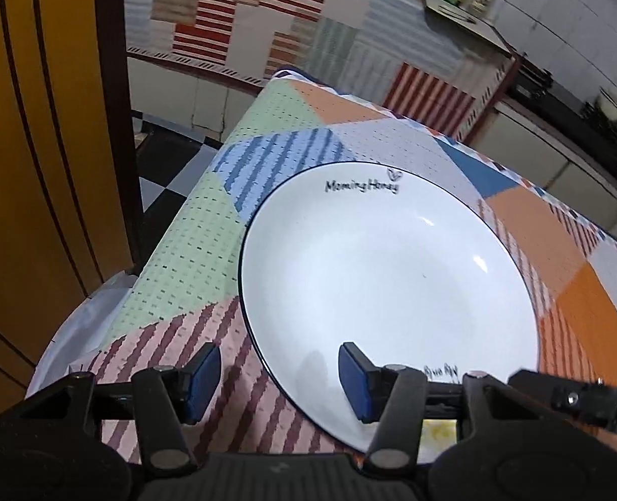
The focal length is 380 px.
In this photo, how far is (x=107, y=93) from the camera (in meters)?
0.314

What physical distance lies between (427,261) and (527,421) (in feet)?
0.652

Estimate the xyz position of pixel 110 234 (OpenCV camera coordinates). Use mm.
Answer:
(-248, -23, 427)

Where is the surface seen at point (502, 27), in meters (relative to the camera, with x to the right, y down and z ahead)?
(0.770, -0.867, 1.133)

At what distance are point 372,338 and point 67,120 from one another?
0.326 meters

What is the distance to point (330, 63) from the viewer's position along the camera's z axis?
1.034 meters

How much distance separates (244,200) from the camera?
0.256 m

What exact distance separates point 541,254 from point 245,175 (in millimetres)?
295

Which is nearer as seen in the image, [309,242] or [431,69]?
[309,242]

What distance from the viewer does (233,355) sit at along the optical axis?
190 millimetres

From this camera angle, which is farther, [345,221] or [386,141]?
[386,141]

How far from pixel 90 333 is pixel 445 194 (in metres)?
0.448

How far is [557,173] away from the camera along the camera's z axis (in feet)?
3.562

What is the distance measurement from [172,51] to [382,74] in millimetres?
690

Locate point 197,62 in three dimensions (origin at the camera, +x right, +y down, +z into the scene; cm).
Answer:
(-35.7, -63.3, 110.4)

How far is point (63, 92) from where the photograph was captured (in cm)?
26.8

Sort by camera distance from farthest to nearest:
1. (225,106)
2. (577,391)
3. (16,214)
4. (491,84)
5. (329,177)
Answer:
(225,106) > (491,84) > (16,214) > (329,177) > (577,391)

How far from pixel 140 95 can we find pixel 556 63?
1.672 metres

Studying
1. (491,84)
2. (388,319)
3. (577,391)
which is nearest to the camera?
(577,391)

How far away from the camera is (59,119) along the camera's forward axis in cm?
28.0

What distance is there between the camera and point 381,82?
41.14 inches

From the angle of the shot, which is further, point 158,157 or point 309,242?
point 158,157

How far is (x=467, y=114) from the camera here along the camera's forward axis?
3.423 feet
